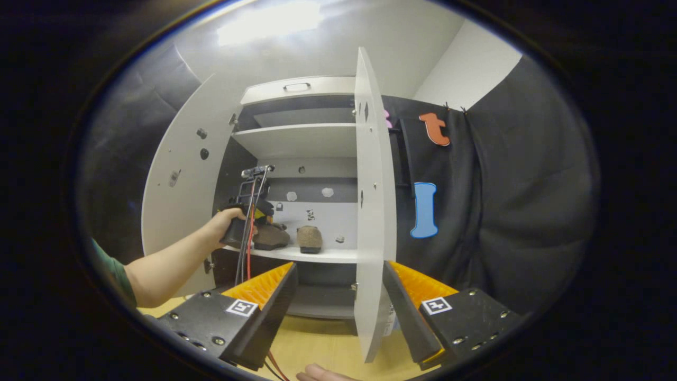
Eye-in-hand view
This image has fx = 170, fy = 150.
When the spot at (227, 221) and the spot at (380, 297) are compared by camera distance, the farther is the spot at (227, 221).
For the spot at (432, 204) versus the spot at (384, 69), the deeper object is the spot at (384, 69).
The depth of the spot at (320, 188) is 73.1 centimeters.
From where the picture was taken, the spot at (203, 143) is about 36.8 centimeters away.
